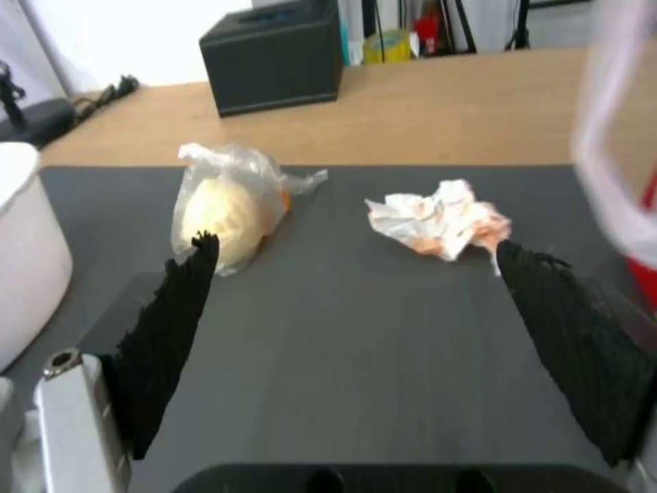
Query: Not the pixel distance, the real one: how far is the spot at (397, 149) from the spot at (367, 339) (m)?
Result: 0.218
Query: Tell me if the spot at (339, 372) is nearer to the camera than 0.4 m.
Result: yes
Query: What depth does the camera see the spot at (147, 260) at (m)?
Result: 0.344
Query: The spot at (549, 448) vs the spot at (397, 149): is the first one nearer the camera?
Result: yes
